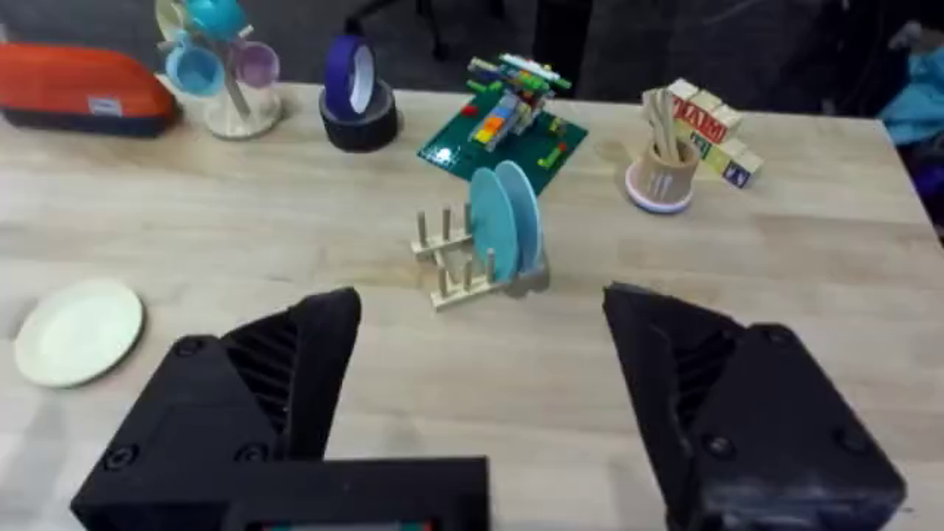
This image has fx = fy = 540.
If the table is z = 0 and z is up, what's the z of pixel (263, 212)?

Around 0.000 meters

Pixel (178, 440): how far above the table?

Around 0.404 meters

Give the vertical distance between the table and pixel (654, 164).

Around 0.064 meters

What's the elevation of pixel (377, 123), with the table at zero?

Around 0.039 meters

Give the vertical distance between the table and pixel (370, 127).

Around 0.039 meters

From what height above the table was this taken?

Around 0.497 meters

